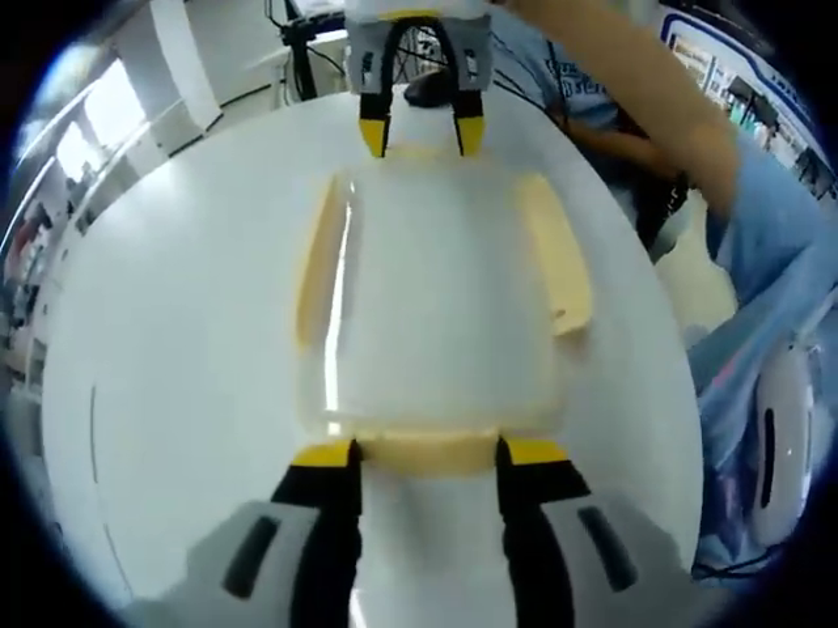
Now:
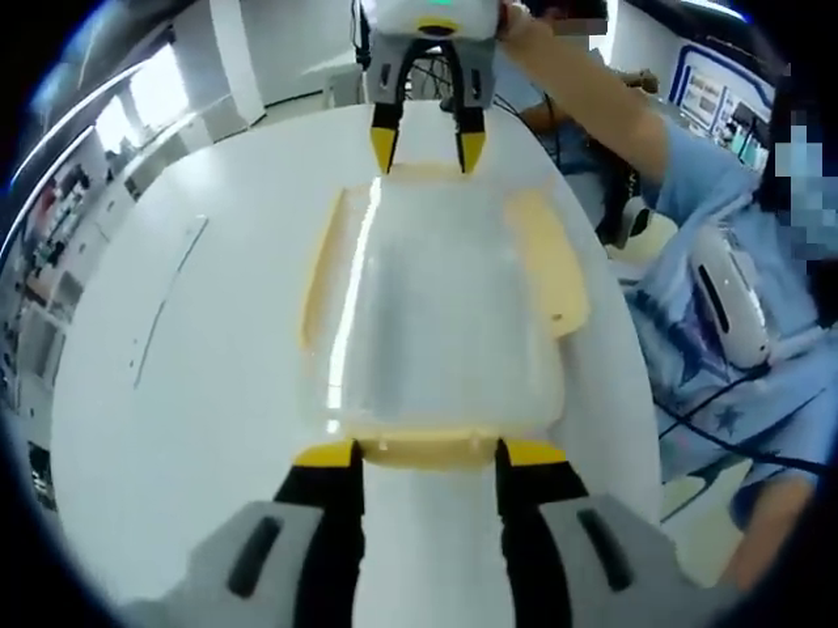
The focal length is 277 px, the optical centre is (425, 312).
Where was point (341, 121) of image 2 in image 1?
[245, 146]
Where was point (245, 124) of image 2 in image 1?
[200, 130]
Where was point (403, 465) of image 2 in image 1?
moved
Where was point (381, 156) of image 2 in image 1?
moved
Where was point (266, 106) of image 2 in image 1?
[222, 106]
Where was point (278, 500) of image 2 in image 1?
on the gripper
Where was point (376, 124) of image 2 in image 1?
moved
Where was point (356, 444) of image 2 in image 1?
on the gripper
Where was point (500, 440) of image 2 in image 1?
on the gripper
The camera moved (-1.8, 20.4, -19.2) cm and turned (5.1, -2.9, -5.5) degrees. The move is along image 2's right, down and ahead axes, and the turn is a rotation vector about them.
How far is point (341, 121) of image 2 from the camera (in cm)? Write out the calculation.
In image 1: (245, 146)
Lens distortion: too large to triangulate
Depth ≈ 48.0 cm
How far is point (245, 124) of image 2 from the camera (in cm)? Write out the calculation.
In image 1: (200, 130)
Lens distortion: too large to triangulate
Depth ≈ 237.2 cm
